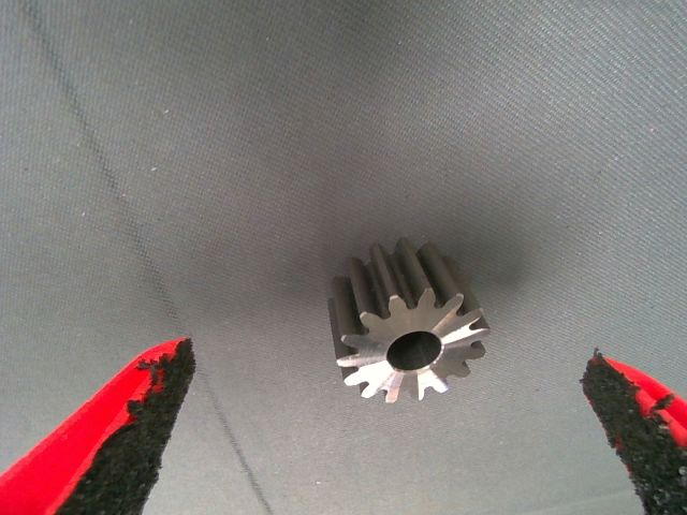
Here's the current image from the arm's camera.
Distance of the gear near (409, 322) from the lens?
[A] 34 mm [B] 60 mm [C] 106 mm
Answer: C
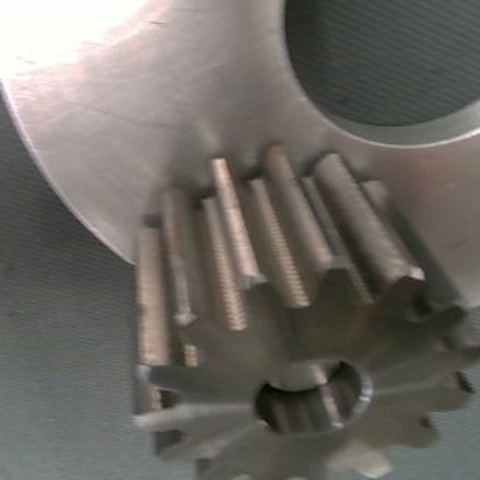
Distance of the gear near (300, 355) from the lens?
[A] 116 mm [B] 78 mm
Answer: B
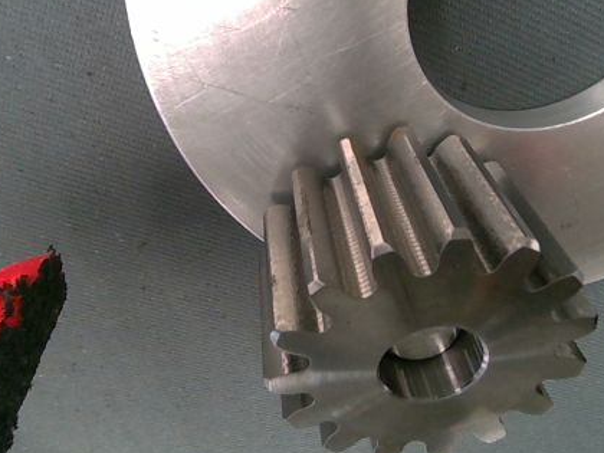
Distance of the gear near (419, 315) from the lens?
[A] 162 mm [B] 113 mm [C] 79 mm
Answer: C
